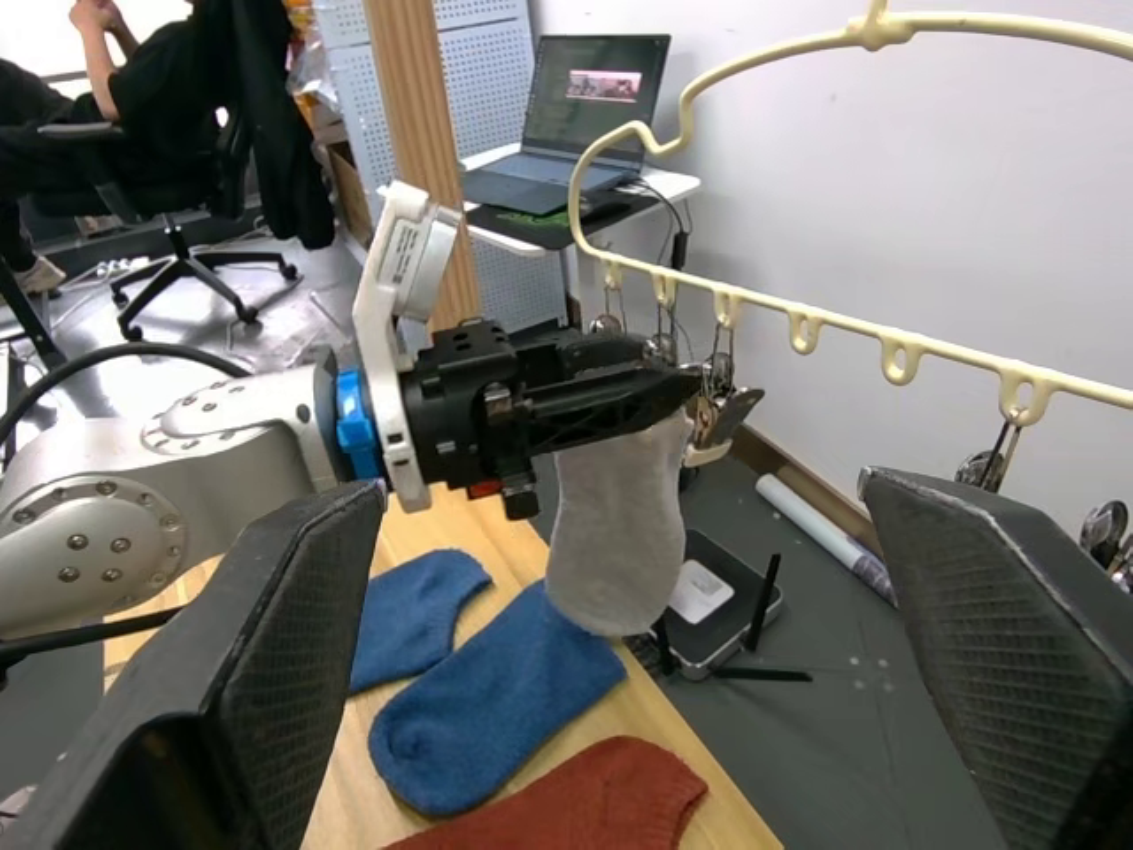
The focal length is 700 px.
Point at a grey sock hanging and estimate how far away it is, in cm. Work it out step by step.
Location: (613, 533)
Edge pixels: (554, 518), (683, 526)
Size in the image = √((683 − 554)² + (526 − 518)²) = 129 px
Physical size ≈ 7.1 cm
Depth = focal length × physical size ÷ size in the image = 700 × 7.1 ÷ 129 = 38.5 cm
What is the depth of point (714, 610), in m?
1.058
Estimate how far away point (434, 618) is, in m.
0.437
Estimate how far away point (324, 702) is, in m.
0.079
